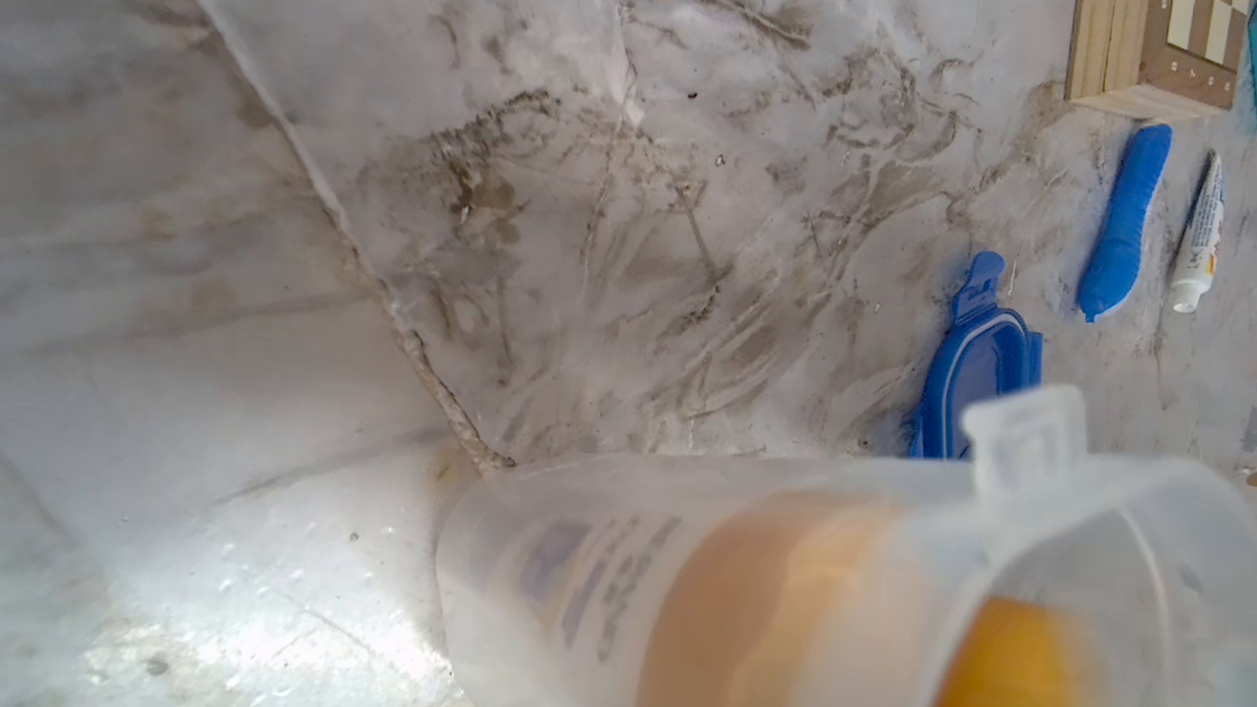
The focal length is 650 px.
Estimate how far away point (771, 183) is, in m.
0.22
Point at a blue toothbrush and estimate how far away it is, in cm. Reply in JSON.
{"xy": [1121, 224], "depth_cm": 35.5}
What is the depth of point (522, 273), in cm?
17.7
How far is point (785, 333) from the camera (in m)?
0.24
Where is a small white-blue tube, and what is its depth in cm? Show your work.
Pixel: (1196, 236)
Endpoints: (1182, 313), (1223, 163)
Span in pixels = √((1223 − 1182)² + (313 − 163)²) = 156 px
True span ≈ 10.2 cm
Depth = focal length × true span ÷ span in pixels = 650 × 10.2 ÷ 156 = 42.5 cm
